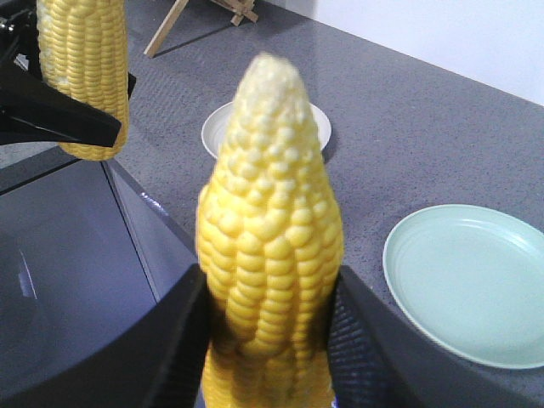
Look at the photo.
Estimate depth: pixel (326, 242). (Unit: meters)
0.104
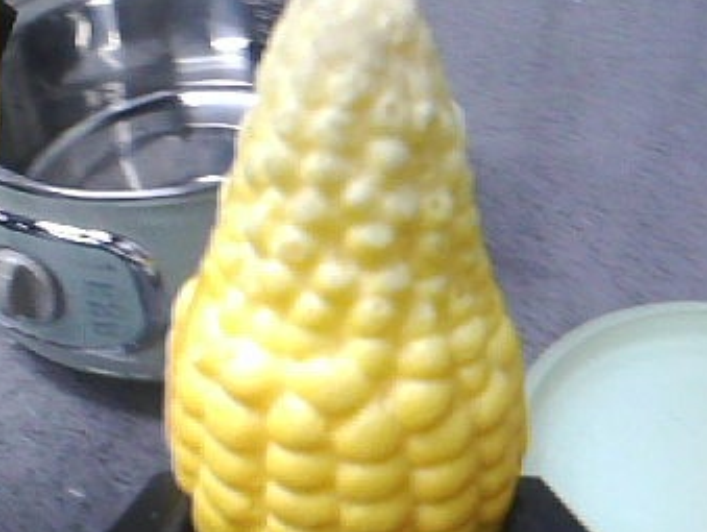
Estimate depth: pixel (234, 182). (Unit: meters)
0.101
